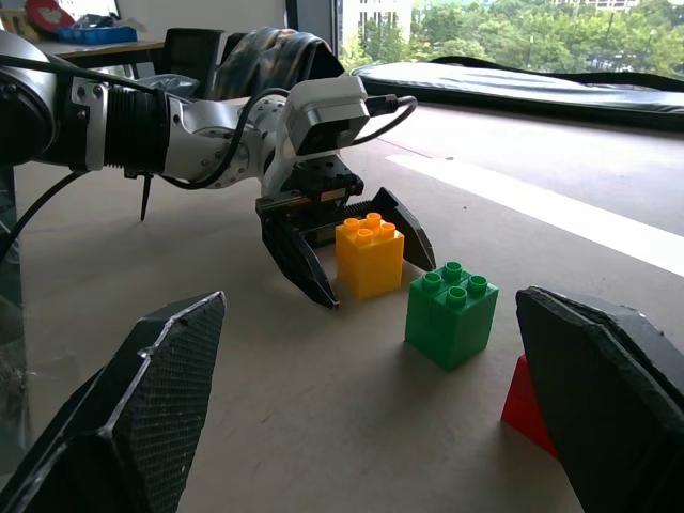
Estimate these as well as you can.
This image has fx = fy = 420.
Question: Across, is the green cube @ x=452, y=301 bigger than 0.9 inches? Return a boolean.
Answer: true

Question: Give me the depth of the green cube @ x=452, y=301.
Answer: Maybe 19.9 centimetres.

